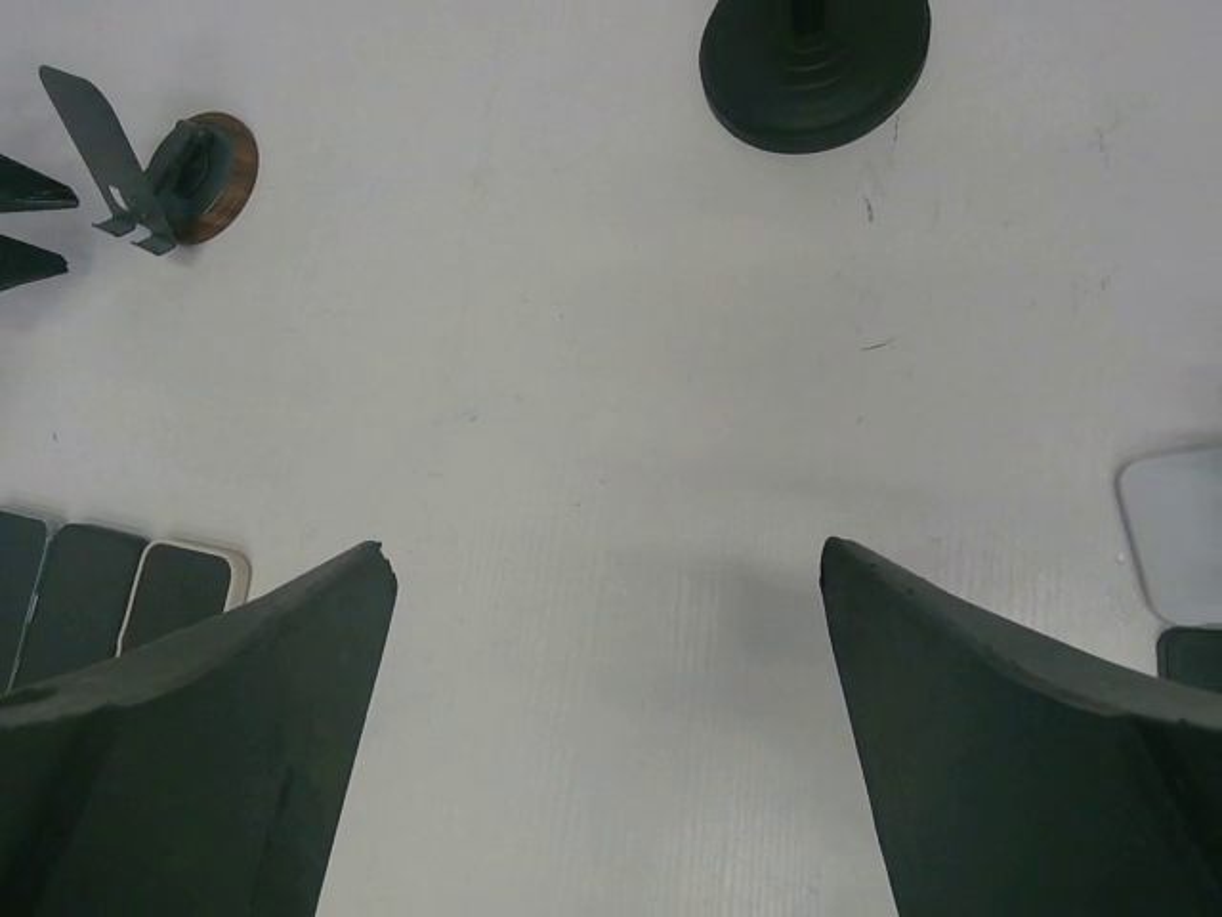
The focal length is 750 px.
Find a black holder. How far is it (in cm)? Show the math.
Position in the image: (804, 75)
Endpoints: (701, 76), (917, 76)
Apparent size = 917 - 701 = 216 px
Real size ~ 10.4 cm
Depth = focal length * real size / apparent size = 750 * 10.4 / 216 = 36.1 cm
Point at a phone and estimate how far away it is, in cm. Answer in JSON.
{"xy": [188, 583], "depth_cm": 42.7}
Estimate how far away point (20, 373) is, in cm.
52.0
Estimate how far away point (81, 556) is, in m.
0.457
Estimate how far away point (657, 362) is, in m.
0.374
